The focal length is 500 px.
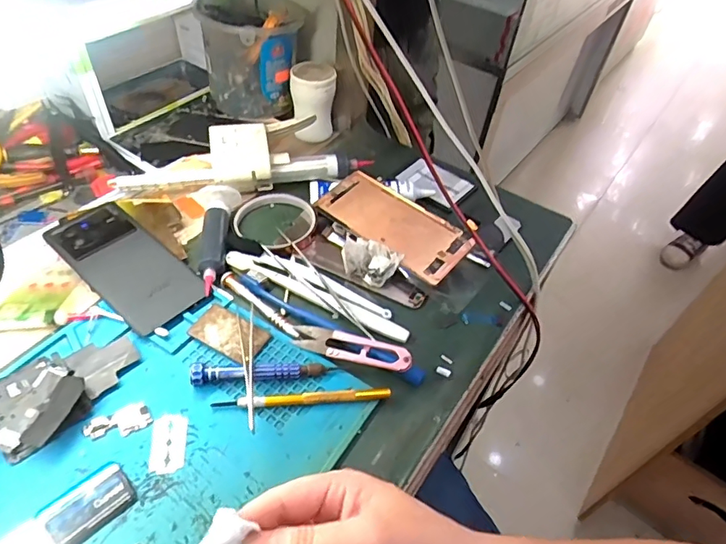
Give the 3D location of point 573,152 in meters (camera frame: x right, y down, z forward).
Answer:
(0.980, -0.557, 2.309)

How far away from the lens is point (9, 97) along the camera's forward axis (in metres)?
0.562

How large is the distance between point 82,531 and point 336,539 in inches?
7.31

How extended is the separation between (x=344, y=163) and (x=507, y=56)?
0.769 metres

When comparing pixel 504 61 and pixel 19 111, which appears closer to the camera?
pixel 19 111

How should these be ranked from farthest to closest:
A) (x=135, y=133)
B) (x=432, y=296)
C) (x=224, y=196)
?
(x=135, y=133), (x=224, y=196), (x=432, y=296)

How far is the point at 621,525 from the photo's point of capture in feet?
3.486

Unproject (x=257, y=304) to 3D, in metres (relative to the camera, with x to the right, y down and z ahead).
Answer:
(-0.094, 0.029, 0.443)

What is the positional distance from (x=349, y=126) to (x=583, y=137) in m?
2.124

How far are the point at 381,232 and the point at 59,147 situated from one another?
0.352 m

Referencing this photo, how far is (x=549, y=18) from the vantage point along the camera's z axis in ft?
4.099

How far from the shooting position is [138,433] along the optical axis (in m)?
0.359

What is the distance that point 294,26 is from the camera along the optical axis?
0.580 meters

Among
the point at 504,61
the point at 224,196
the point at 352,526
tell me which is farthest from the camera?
the point at 504,61

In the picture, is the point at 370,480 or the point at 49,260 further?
the point at 49,260

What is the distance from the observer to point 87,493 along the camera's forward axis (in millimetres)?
330

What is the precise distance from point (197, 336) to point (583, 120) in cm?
251.4

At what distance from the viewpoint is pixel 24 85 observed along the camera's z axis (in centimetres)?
56.6

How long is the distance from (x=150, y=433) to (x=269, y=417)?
85mm

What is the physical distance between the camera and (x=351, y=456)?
363 millimetres

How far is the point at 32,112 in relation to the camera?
1.883 ft

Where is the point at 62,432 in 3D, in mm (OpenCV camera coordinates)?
(-214, 115, 354)

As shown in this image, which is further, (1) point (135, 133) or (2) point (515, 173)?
(2) point (515, 173)
